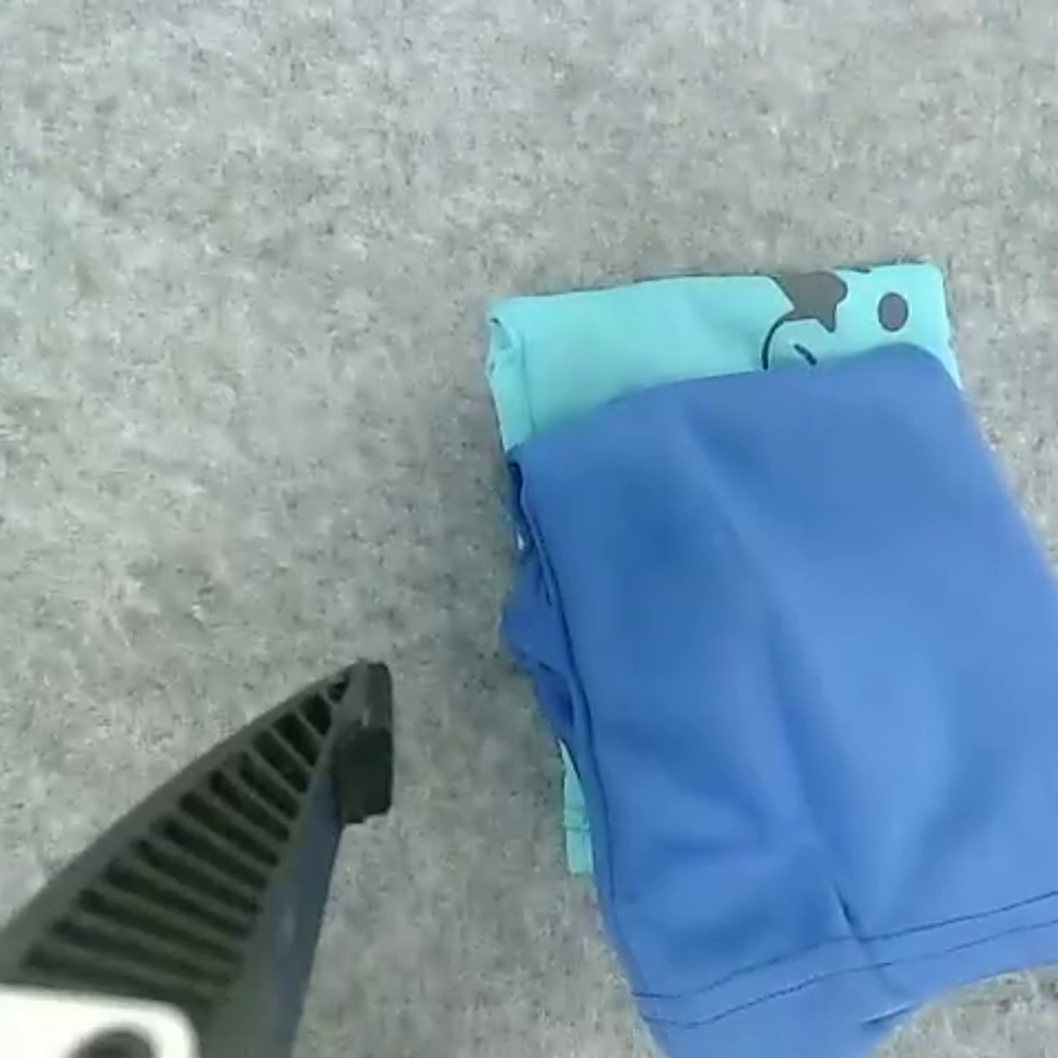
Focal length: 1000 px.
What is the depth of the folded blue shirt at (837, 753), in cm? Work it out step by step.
True size ≈ 15.9 cm
Endpoints: (709, 381), (923, 1001)
Size in pixels = √((923 - 709)² + (1001 - 381)²) = 656 px
Depth = focal length × true size / size in pixels = 1000 × 15.9 / 656 = 24.2 cm
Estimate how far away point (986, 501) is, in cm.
27.1
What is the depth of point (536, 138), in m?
0.301
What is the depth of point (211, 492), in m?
0.269
